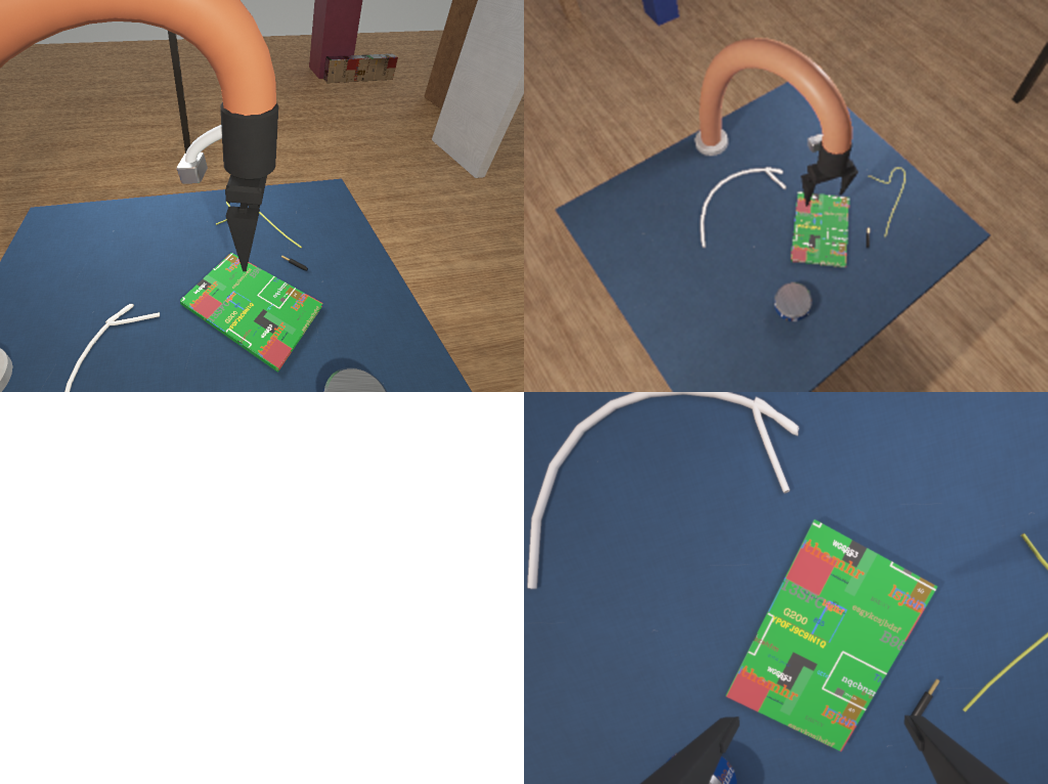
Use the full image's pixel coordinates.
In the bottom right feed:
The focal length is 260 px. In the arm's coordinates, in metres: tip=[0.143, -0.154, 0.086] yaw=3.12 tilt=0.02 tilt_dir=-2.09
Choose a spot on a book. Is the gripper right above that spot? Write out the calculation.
Book: at (829, 636)
Going straight down, the gripper lands at: (819, 643)
Offset right in the image ≈ 0.011 m
Offset up in the image ≈ 0.008 m
Image right, in the arm's axes = (cos(yaw), sin(yaw)) = (cos(3.12), sin(3.12)) = (-1.000, 0.022)
Image up, in the arm's axes = (-sin(yaw), cos(yaw)) = (-0.022, -1.000)
Move = offset right × image right + offset up × image up = 0.011 × (-1.000, 0.022) + 0.008 × (-0.022, -1.000) = (-0.011, -0.008) m
Goal = tip + move = (0.143, -0.154) + (-0.011, -0.008) = (0.132, -0.162) m
Length of the move = √((-0.011)² + (-0.008)²) = 0.014 m
Lined up (within 0.02 m)? 0.014 < 0.02, so yes
